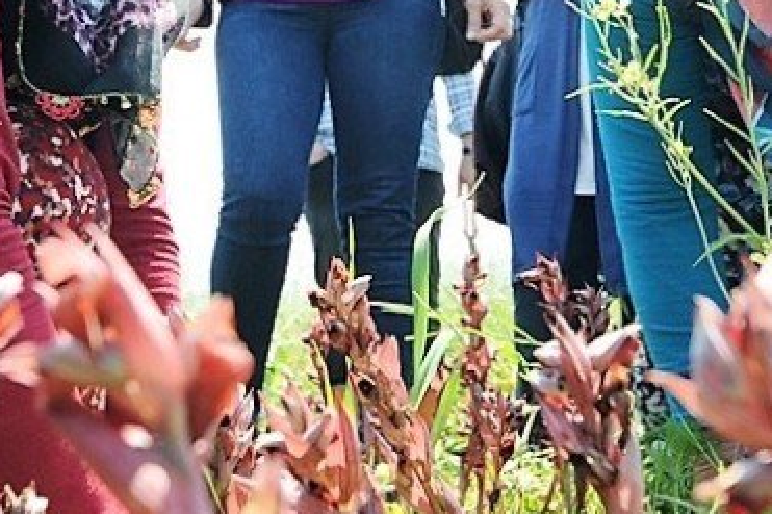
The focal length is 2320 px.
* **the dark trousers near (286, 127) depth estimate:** 11 feet
